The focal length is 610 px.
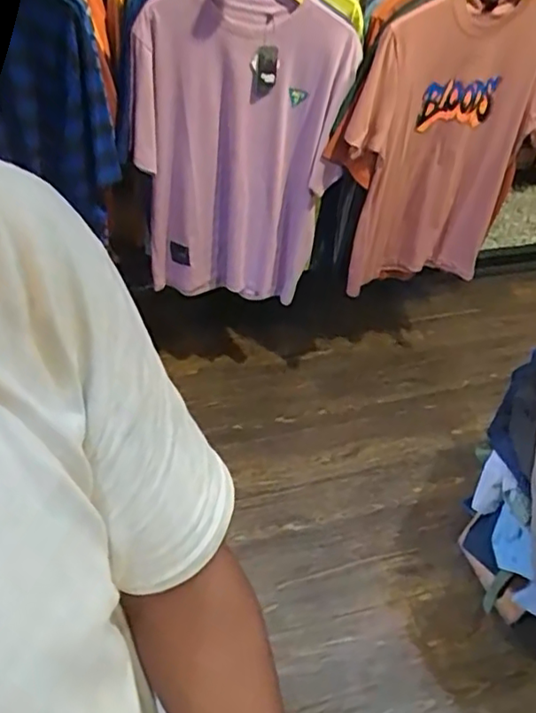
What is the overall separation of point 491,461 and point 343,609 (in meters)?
0.526

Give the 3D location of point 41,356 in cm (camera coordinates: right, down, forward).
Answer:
(-10.1, 0.0, 27.4)

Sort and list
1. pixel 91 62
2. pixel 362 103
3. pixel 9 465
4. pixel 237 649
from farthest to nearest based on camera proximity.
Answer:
pixel 362 103 → pixel 91 62 → pixel 237 649 → pixel 9 465

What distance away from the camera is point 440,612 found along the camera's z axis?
1481 mm

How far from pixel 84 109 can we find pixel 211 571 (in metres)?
1.116

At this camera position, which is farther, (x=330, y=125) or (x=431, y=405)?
(x=431, y=405)

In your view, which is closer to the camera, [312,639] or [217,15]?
[217,15]

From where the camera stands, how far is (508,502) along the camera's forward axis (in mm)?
1227

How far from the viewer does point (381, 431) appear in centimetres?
182.7

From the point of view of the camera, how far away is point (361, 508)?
5.505ft

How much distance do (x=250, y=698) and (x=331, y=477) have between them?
4.440ft

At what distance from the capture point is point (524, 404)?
1273mm

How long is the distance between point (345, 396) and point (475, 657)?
78.7 centimetres

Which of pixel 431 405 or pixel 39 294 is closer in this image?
pixel 39 294

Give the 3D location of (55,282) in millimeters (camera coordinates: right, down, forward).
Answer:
(-95, -33, 275)

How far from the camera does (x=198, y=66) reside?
134.4 centimetres

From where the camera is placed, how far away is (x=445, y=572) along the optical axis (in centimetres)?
154.9

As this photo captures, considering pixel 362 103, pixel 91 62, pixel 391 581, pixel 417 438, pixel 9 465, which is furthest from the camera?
pixel 417 438

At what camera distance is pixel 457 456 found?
1768mm

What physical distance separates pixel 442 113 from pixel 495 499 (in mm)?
855

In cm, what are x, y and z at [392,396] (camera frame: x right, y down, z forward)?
(39.1, 12.7, 192.6)

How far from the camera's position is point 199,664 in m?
0.400

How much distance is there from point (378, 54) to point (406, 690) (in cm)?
141.1
